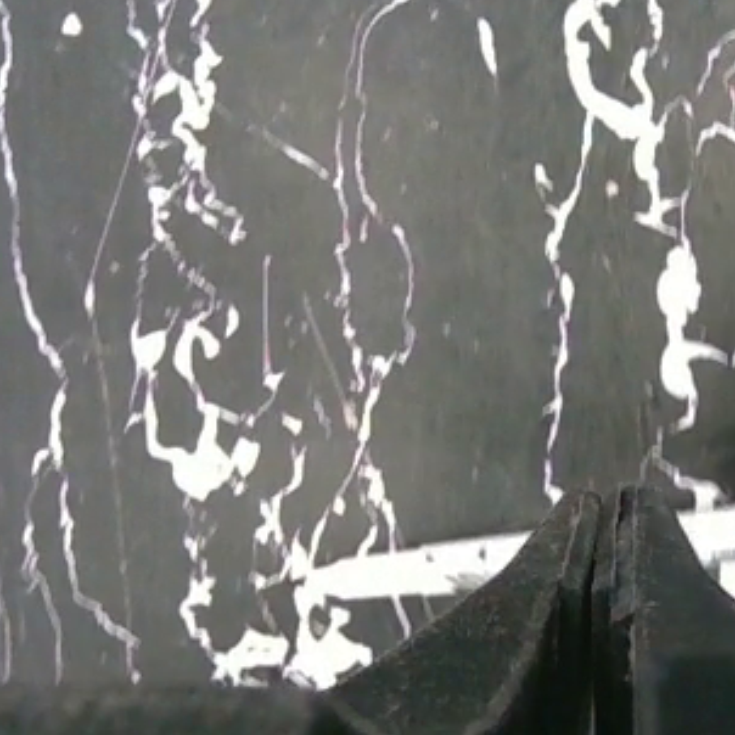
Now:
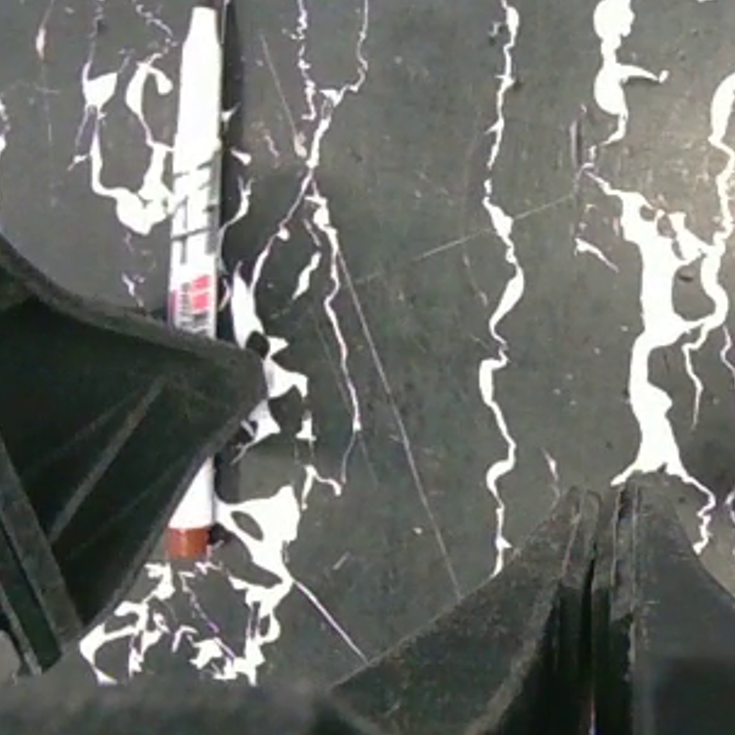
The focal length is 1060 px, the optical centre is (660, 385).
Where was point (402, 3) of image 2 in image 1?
[448, 269]
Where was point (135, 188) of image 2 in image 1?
[190, 450]
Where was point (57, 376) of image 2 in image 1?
out of view
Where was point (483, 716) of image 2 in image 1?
on the gripper
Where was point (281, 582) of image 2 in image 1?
out of view
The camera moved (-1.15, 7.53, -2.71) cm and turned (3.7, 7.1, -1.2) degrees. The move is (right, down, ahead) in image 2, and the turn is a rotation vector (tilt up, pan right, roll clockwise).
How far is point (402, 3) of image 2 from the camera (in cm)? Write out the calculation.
Same point in image 1: (448, 269)
Lens distortion: small
With the camera's turn undone = (448, 269) rotated by (-3.7, -7.1, 1.2) degrees = (311, 329)
Disparity in y = 329 − 3 = 326 px
Pixels from centre = 329 − 385 = -56 px
Depth = (focal length × move down − pixels from centre × move ahead) ÷ disparity = (1060 × 7.53 − (-56) × (-2.71)) ÷ 326 = (7981.8 − 151.76) ÷ 326 = 7830.04 ÷ 326 = 24.0 cm
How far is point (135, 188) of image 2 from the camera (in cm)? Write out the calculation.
Same point in image 1: (190, 450)
Lens distortion: small
With the camera's turn undone = (190, 450) rotated by (-3.7, -7.1, 1.2) degrees = (17, 514)
Disparity in y = 514 − 188 = 326 px
Pixels from centre = 514 − 385 = 129 px
Depth = (focal length × move down − pixels from centre × move ahead) ÷ disparity = (1060 × 7.53 − 129 × (-2.71)) ÷ 326 = (7981.8 − (-349.59)) ÷ 326 = 8331.39 ÷ 326 = 25.6 cm
